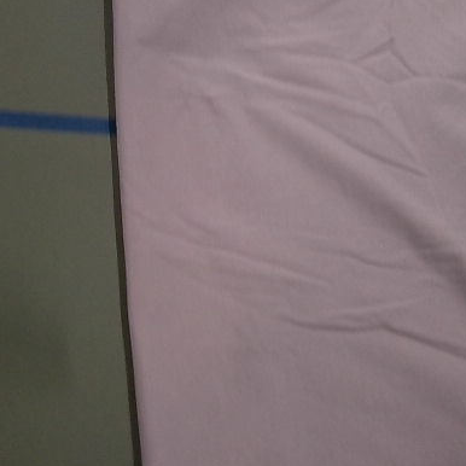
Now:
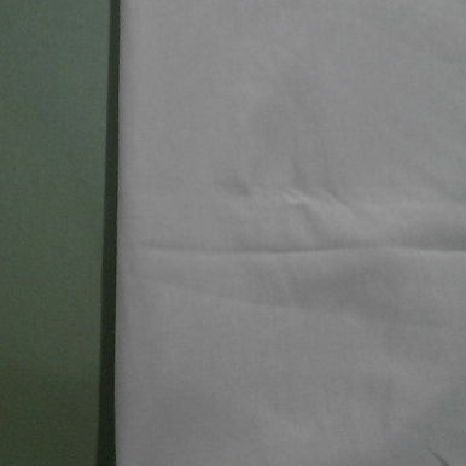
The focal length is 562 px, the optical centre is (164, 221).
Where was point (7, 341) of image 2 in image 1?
out of view
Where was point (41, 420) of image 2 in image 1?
out of view
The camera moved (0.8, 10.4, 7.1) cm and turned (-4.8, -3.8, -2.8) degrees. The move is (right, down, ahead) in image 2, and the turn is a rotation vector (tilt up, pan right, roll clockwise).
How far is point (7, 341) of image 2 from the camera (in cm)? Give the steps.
Match in image 1: out of view, so can't triangulate
Depth by eye ~ 16.5 cm
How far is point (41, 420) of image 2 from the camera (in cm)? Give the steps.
Match in image 1: out of view, so can't triangulate
Depth by eye ~ 16.3 cm
